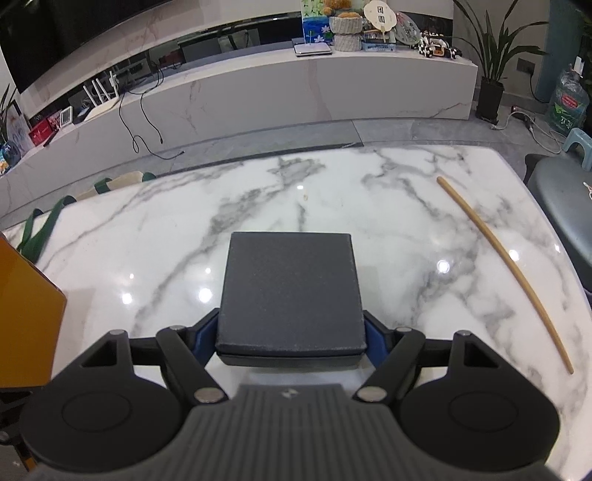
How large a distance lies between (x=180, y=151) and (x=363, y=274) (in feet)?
3.970

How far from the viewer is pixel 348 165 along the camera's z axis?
279 millimetres

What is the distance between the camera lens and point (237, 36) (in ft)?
3.410

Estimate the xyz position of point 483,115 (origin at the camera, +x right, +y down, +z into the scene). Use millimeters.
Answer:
(1013, -699, 1071)

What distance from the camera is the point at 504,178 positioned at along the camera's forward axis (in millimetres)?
244

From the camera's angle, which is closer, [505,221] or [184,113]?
[505,221]

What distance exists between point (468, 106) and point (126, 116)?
5.326ft

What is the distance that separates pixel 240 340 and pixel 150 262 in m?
0.168

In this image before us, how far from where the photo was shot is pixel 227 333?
4.43 inches

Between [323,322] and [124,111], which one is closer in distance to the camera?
[323,322]

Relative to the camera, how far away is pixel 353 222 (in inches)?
9.15

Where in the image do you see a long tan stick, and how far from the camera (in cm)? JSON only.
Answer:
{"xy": [507, 266], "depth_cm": 18.2}

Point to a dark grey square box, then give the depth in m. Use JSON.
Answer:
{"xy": [291, 296], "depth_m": 0.124}

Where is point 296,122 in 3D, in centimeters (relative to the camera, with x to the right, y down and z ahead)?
(2.6, -55.7, 113.2)

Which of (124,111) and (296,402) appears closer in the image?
(296,402)

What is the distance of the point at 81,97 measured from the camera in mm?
1047

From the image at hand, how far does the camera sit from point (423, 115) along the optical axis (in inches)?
42.73

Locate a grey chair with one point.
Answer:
(562, 200)

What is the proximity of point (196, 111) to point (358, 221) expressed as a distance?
43.43 inches

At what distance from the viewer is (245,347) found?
10.9 centimetres
